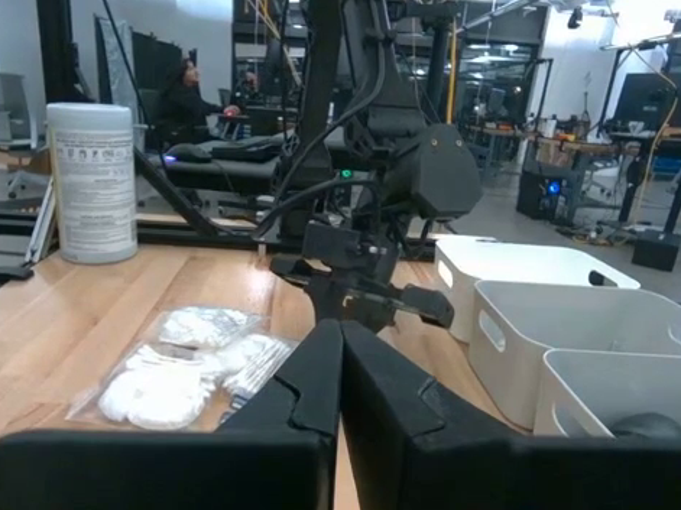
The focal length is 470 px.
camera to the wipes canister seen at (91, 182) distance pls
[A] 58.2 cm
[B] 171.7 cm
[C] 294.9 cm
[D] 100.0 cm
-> A
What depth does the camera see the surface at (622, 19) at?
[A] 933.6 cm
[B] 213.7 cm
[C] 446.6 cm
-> C
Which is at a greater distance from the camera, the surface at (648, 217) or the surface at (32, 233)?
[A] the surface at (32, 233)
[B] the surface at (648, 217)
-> B
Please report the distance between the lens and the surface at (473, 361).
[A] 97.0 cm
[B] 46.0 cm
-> B
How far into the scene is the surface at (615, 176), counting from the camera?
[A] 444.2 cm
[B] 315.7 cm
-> A
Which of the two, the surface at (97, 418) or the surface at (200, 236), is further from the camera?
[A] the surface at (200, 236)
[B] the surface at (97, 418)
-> A
